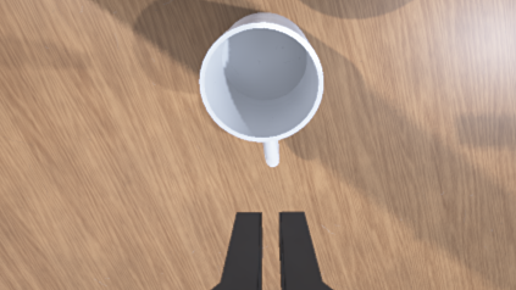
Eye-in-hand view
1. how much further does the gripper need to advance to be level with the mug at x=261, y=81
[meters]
0.183 m.
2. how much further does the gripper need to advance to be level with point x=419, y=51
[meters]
0.185 m.
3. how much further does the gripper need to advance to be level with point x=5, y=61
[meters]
0.191 m.
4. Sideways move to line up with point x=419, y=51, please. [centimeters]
13.1 cm right.
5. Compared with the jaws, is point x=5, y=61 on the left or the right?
Left.
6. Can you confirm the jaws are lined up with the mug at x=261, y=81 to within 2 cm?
Yes.
